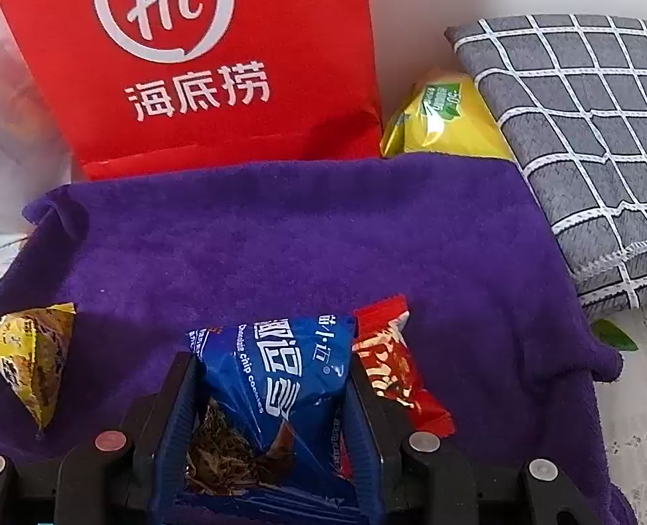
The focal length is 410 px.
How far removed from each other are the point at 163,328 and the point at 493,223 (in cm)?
19.5

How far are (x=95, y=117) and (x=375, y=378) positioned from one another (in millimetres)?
242

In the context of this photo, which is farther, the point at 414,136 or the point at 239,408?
the point at 414,136

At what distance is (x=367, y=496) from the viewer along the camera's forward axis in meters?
0.075

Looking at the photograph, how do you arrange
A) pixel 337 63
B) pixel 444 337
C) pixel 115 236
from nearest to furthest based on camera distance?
pixel 444 337 → pixel 337 63 → pixel 115 236

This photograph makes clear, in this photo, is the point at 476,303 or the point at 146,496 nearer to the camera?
the point at 146,496

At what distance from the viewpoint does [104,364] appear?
20.1 centimetres

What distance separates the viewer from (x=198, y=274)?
0.788 ft

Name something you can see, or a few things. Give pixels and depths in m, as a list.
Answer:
- purple towel [293, 240]: 0.249 m
- blue cookie packet [283, 393]: 0.098 m

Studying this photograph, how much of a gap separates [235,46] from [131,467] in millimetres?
213

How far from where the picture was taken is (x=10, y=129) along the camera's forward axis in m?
0.234

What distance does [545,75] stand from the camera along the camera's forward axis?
0.241m

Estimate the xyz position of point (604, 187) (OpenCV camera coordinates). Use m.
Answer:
(0.168, -0.043, 0.198)

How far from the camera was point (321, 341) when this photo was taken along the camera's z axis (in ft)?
0.356

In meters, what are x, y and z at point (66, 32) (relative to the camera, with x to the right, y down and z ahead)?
(-0.153, -0.144, 0.186)

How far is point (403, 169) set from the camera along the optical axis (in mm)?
243

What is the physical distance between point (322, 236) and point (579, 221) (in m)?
0.151

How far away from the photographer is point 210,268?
24.2cm
